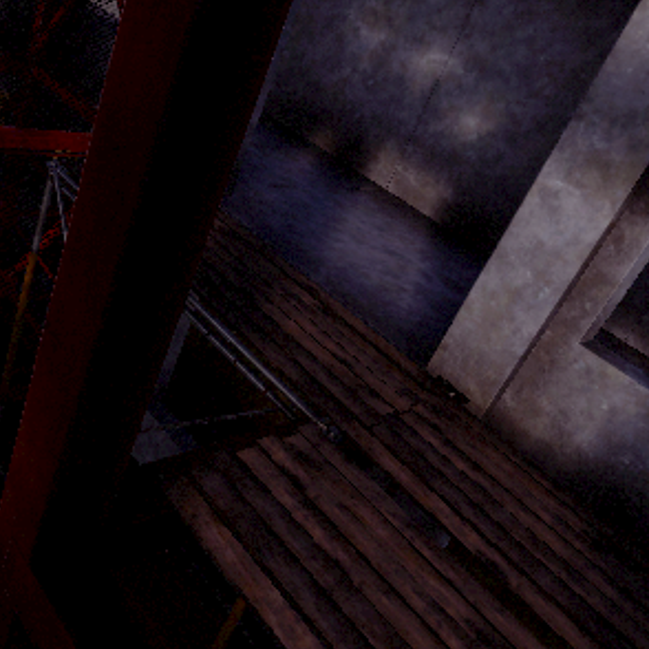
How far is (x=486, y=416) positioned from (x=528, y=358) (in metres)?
0.60

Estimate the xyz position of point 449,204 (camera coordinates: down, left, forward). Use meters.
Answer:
(-1.75, -1.73, 10.55)

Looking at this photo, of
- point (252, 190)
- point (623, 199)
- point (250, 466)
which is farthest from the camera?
point (252, 190)

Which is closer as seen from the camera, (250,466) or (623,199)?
(250,466)

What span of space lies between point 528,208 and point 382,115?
19.9ft

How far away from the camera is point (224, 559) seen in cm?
341

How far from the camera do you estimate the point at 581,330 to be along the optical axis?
218 inches

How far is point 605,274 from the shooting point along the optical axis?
537cm

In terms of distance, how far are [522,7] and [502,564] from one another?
306 inches

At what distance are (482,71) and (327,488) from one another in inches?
299

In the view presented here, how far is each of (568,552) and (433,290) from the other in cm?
408

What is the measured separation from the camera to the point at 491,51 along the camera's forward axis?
9.91 meters

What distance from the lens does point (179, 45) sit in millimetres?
1994

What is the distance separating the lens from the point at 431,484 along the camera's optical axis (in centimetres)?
466

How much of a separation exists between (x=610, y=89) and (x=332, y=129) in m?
7.07

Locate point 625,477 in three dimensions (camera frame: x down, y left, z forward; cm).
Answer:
(109, -210, 546)

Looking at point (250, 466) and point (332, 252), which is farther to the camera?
point (332, 252)

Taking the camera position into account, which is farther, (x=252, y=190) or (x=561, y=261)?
(x=252, y=190)

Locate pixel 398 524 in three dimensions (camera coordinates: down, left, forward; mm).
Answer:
(1143, -396, 4188)

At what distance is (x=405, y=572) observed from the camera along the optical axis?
3878 millimetres

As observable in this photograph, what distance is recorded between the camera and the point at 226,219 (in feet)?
23.0

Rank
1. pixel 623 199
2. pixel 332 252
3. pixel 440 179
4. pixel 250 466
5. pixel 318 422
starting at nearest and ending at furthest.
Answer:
pixel 250 466
pixel 318 422
pixel 623 199
pixel 332 252
pixel 440 179

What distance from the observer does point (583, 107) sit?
5176 millimetres
